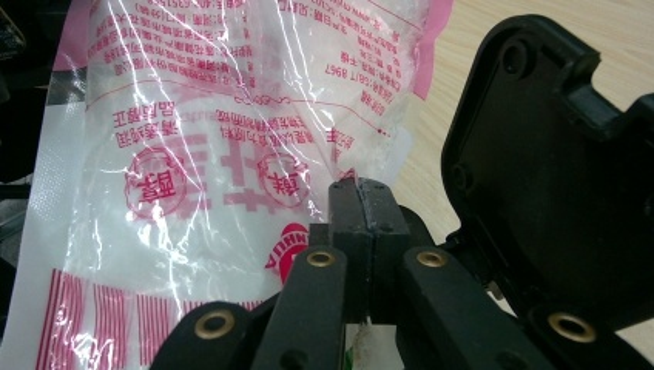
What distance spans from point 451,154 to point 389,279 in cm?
6.6

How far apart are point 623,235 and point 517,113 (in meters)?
0.039

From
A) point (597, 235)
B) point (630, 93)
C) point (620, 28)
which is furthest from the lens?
point (620, 28)

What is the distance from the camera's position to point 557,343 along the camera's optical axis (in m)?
0.052

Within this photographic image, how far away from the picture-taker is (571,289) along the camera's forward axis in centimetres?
8.5

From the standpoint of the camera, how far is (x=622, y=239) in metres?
0.069

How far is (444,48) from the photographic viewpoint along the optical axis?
1.063ft

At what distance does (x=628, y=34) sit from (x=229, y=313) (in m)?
0.386

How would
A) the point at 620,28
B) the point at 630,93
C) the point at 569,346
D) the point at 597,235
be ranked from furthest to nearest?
the point at 620,28 > the point at 630,93 > the point at 597,235 > the point at 569,346

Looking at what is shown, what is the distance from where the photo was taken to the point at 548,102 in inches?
3.14

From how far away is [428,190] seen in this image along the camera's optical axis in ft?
0.793

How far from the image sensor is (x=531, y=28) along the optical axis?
0.258 feet

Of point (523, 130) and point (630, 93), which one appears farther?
point (630, 93)

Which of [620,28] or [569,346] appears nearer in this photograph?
[569,346]

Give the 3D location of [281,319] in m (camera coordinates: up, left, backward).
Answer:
(-0.022, 0.007, -0.054)

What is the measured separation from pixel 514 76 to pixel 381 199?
0.158 feet

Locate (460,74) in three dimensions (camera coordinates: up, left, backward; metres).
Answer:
(0.099, -0.120, -0.300)

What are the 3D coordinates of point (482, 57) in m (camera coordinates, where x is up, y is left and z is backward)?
(0.037, -0.045, -0.097)

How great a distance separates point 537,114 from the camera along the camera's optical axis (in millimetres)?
84

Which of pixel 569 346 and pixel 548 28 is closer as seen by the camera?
pixel 569 346

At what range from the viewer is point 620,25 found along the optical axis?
0.292m

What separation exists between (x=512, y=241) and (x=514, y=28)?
0.205 ft

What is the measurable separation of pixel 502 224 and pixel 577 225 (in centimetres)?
3.0
